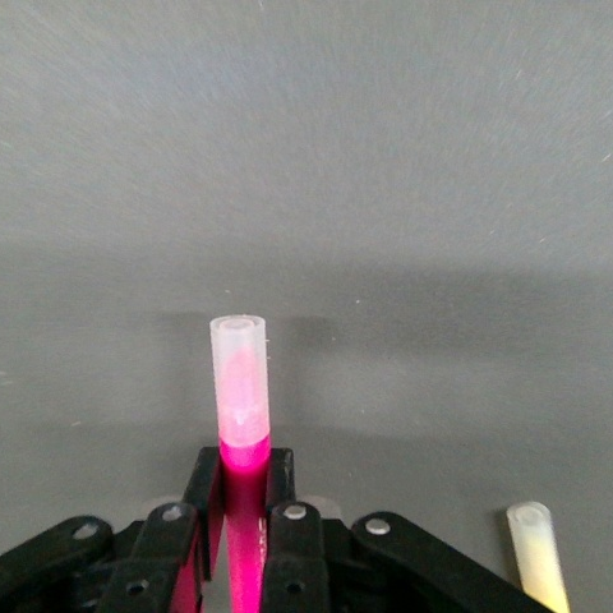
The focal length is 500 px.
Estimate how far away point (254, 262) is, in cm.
17.3
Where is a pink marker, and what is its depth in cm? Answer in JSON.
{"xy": [239, 335], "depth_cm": 14.2}
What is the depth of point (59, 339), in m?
0.182
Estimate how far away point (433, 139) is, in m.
0.162
